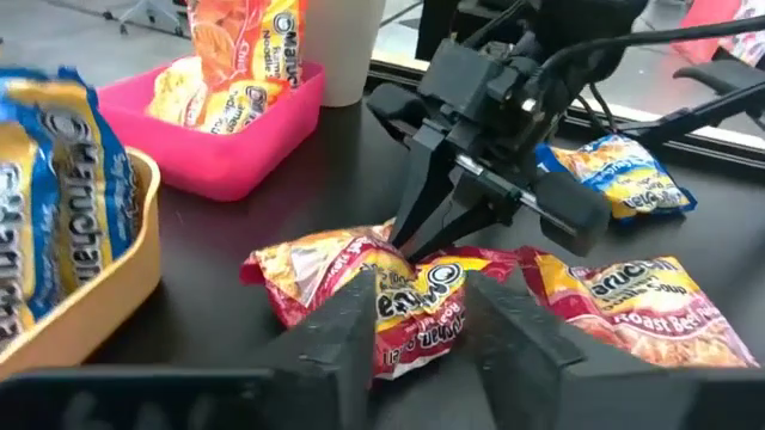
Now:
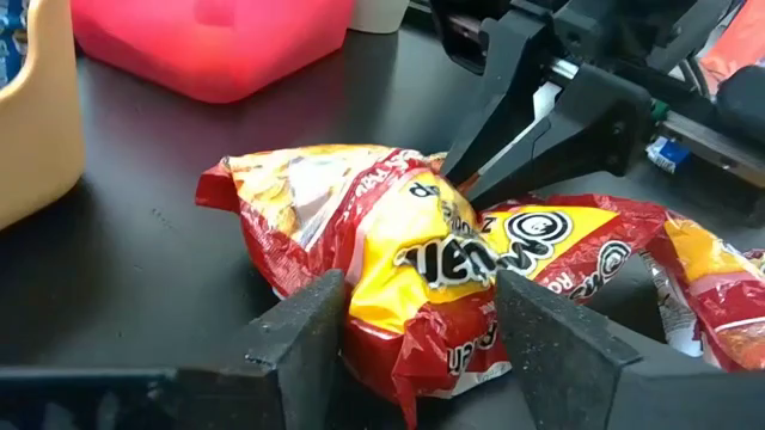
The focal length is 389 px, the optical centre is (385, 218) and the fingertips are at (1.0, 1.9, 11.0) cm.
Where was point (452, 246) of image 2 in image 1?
[383, 299]
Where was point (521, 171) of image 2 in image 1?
[438, 236]
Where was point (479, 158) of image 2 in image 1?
[414, 225]
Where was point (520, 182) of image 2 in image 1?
[440, 241]
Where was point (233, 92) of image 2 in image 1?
[240, 190]
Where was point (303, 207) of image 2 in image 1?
[301, 281]
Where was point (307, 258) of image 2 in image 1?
[306, 310]
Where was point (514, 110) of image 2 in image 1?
[434, 191]
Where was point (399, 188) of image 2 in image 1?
[354, 266]
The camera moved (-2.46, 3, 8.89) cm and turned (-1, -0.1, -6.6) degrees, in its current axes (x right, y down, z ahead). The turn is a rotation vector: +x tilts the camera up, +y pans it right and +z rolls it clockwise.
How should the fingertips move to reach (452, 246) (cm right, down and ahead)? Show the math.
Same point in image 1: (383, 299)
Lens distortion: small
Corrected for the turn = (383, 299) rotated by (1, 0.1, 6.6) degrees = (375, 291)
Parallax in x = 375 − 452 = -77 px
Pixels from centre = 375 − 385 = -10 px
Depth = (focal length × move right − pixels from centre × move ahead) / parallax = (389 × (-2.46) − (-10) × 8.89) / (-77) = (-956.94 − (-88.9)) / (-77) = -868.04 / (-77) = 11.3 cm
Right of the camera = (x − centre x) × depth / focal length = (452 − 385) × 11.3 / 389 = 1.9 cm
Down from the camera = (y − centre y) × depth / focal length = (246 − 218) × 11.3 / 389 = 0.8 cm
From the fingertips = (right, down, depth) − fingertips = (1.9, 0.8, 11.3) − (1.0, 1.9, 11.0) = (0.9, -1.1, 0.3) cm
Would closing now pinch that exact spot? maybe
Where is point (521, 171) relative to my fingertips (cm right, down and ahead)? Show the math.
Same point in image 1: (438, 236)
Lens distortion: small
Corrected for the turn = (438, 236) rotated by (1, 0.1, 6.6) degrees = (437, 235)
Parallax in x = 437 − 521 = -84 px
Pixels from centre = 437 − 385 = 52 px
Depth = (focal length × move right − pixels from centre × move ahead) / parallax = (389 × (-2.46) − 52 × 8.89) / (-84) = (-956.94 − 462.28) / (-84) = -1419.22 / (-84) = 16.9 cm
Right of the camera = (x − centre x) × depth / focal length = (521 − 385) × 16.9 / 389 = 5.9 cm
Down from the camera = (y − centre y) × depth / focal length = (171 − 218) × 16.9 / 389 = -2.0 cm
From the fingertips = (right, down, depth) − fingertips = (5.9, -2.0, 16.9) − (1.0, 1.9, 11.0) = (4.9, -3.9, 5.9) cm
Would closing now pinch that exact spot? no
